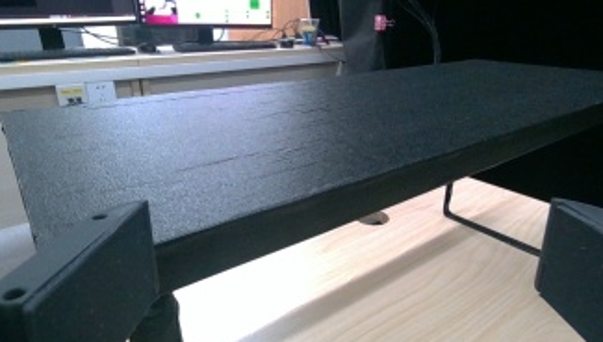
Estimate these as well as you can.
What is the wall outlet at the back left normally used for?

It's for plugging in electrical devices to power them.

Estimate depth: the black shelf @ (x=321, y=140). Report lengths in mm. Just the number.

157

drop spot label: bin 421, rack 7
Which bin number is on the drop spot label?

The label says bin 421.

Please determine how far apart the point at (x=164, y=41) and the black shelf @ (x=321, y=140) are. Report lengths in mm. Just the number.

1535

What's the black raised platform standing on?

A light wood-grain tabletop

I want the depth gap: how far behind the point at (x=203, y=149) is the point at (x=225, y=331), in mm? Just the number.

162

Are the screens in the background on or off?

They're on.

